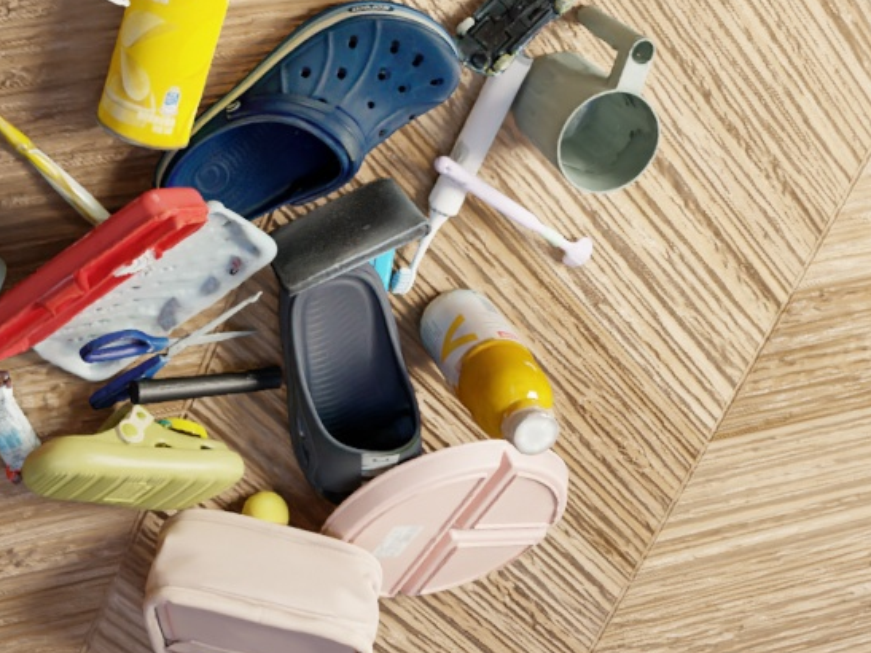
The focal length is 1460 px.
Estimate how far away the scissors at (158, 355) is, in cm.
113.4
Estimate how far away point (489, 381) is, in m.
1.120
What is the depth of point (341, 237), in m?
1.107
